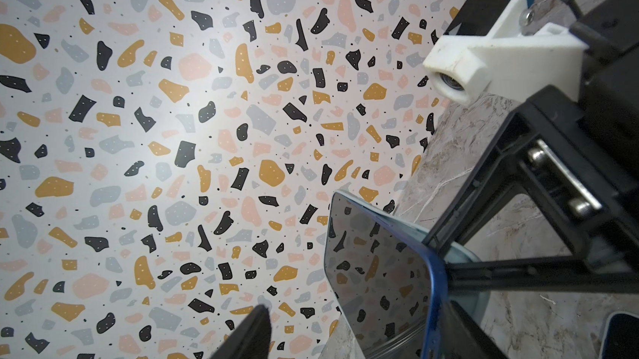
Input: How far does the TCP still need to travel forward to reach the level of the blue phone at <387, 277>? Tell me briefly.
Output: I'd say 3.3 centimetres.
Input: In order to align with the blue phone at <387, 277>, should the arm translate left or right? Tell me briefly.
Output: From what I can see, right.
